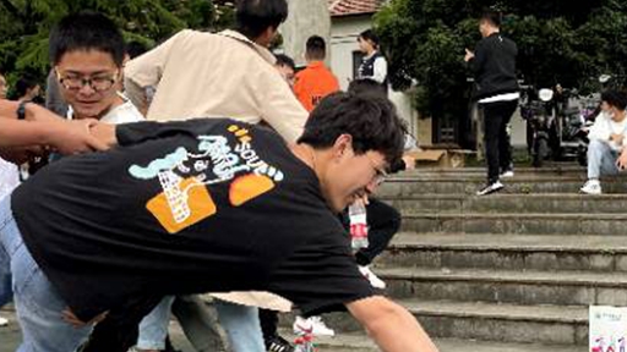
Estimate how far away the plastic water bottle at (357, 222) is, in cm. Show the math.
Opposite edges: (356, 200), (359, 250)
Actual size ~ 32.6 cm
Size in the image = sqrt((359 - 356)**2 + (250 - 200)**2) = 50 px
Focal length ~ 1120 px
Depth = focal length * actual size / size in the image = 1120 * 32.6 / 50 = 730.2 cm
